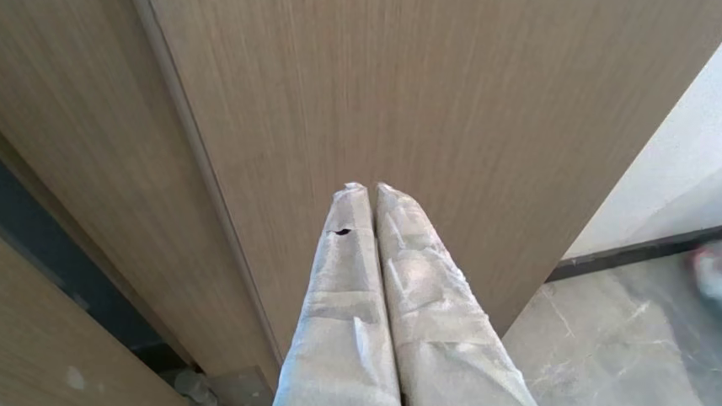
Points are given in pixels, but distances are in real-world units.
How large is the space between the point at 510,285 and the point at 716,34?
0.21 metres

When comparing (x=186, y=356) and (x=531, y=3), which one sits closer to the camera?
(x=531, y=3)

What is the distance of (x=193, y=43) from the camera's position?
152 millimetres

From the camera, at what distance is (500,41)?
0.18 m

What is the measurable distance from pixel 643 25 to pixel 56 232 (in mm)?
260

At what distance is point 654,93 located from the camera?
9.15 inches

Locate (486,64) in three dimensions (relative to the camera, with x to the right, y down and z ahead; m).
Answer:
(0.040, -0.044, 0.182)

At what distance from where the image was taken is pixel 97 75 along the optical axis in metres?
0.18

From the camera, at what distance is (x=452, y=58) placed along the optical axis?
0.18m

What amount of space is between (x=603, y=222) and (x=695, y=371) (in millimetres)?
230

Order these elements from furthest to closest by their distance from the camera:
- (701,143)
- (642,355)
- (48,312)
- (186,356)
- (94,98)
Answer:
(642,355)
(701,143)
(186,356)
(48,312)
(94,98)

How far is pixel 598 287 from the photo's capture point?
79.4cm

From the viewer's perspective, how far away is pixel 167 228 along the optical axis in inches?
10.61

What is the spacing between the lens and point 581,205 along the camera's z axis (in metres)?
0.30

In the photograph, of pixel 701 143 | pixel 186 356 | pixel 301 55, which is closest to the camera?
pixel 301 55

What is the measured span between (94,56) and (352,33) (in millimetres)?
86

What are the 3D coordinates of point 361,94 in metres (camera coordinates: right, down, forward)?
(0.000, -0.035, 0.180)

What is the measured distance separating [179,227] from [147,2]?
147 mm

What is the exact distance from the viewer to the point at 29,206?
0.23 metres

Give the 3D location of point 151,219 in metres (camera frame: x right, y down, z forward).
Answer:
(-0.101, 0.008, 0.260)

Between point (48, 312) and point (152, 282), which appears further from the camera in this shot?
point (152, 282)

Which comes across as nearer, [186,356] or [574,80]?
[574,80]

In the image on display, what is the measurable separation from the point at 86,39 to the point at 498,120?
144 mm
